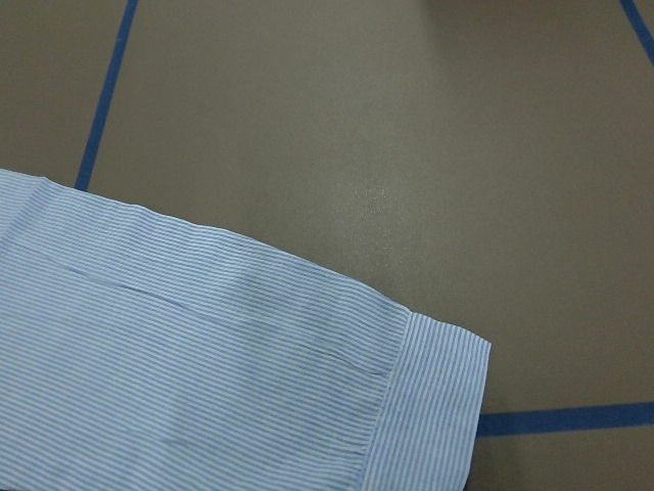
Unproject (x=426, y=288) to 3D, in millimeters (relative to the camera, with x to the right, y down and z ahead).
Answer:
(54, 25, 259)

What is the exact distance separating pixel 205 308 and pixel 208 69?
197 mm

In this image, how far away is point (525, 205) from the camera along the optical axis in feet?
0.917

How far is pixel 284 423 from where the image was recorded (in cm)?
23.0

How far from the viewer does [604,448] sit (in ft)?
0.699

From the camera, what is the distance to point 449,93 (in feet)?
1.076

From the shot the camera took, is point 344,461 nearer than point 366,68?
Yes

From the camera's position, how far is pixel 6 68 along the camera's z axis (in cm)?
38.5

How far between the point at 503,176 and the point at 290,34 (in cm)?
20.3

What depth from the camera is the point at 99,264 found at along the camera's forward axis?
28.3 cm

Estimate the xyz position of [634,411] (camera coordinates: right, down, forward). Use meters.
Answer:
(0.143, 0.078, 0.219)

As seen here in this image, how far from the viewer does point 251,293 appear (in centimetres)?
26.6

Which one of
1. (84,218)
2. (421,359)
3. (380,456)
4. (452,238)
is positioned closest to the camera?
(380,456)

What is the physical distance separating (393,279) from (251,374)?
9.2 cm

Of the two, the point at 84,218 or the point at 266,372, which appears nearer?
the point at 266,372

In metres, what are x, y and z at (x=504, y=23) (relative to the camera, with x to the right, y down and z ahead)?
(0.134, -0.168, 0.359)

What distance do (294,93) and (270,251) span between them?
13.0cm

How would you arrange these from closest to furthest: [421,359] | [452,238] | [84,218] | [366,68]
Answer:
1. [421,359]
2. [452,238]
3. [84,218]
4. [366,68]

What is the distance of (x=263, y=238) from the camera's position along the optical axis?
284 mm

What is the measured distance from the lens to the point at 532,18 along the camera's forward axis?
35.8 centimetres

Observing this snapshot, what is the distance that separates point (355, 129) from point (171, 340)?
177mm

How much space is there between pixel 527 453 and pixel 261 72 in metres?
0.300

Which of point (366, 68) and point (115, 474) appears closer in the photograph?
point (115, 474)
